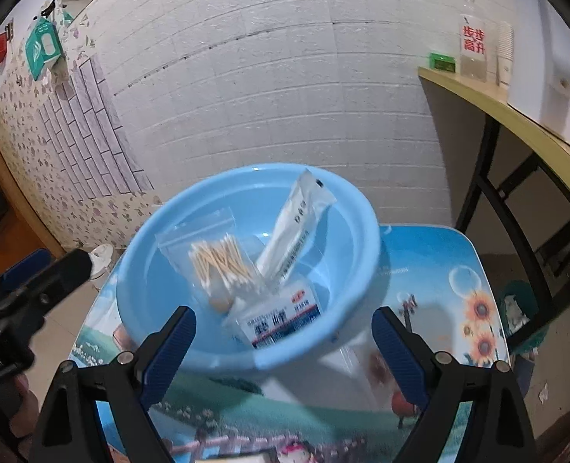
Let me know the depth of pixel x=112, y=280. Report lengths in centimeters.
33.2 centimeters
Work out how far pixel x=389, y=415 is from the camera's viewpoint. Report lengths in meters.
0.146 meters
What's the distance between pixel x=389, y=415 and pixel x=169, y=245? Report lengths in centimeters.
25.8 centimeters
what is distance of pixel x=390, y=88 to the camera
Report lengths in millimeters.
454 millimeters
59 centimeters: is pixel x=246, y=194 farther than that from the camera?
no
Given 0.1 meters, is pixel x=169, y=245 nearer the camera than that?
no
